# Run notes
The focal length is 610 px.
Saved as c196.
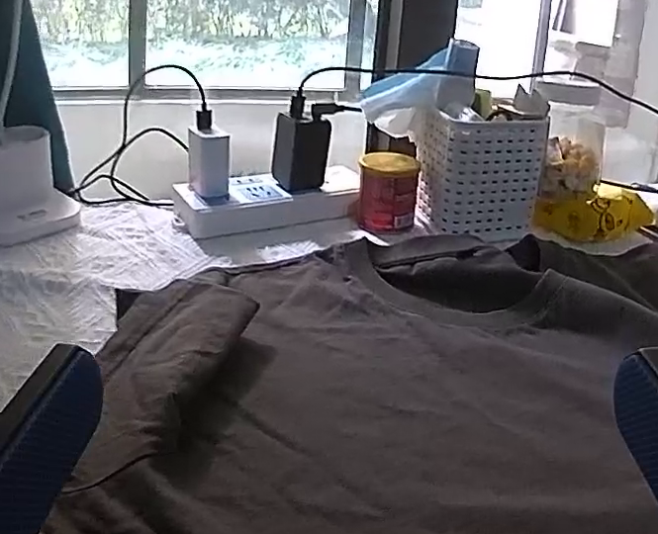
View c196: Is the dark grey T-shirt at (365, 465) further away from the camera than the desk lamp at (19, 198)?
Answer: no
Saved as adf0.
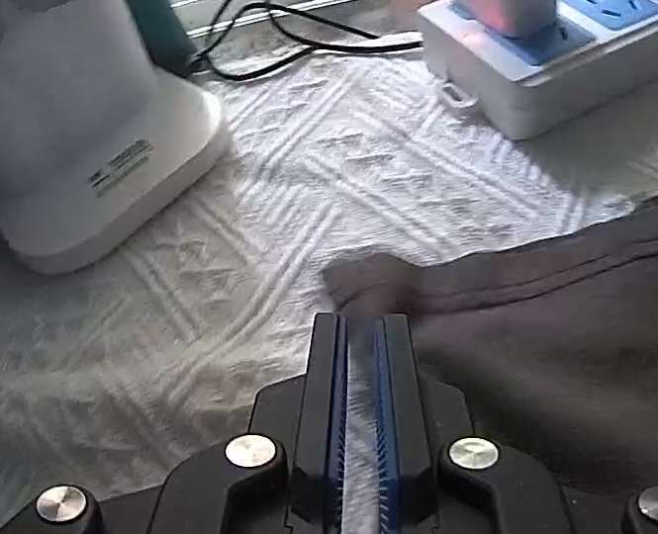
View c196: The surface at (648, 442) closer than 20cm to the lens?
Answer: yes
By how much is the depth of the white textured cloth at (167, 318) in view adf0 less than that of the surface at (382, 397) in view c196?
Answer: 15.2cm
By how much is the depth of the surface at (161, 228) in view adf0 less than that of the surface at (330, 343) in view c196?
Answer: 17.2cm
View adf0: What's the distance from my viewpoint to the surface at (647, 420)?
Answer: approximately 12.6cm
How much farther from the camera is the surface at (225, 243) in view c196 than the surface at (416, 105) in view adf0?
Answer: 27.6cm
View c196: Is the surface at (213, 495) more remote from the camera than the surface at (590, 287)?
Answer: no
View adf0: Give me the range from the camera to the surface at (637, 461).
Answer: approximately 11.8cm
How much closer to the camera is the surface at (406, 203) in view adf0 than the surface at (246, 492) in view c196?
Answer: 6.7cm
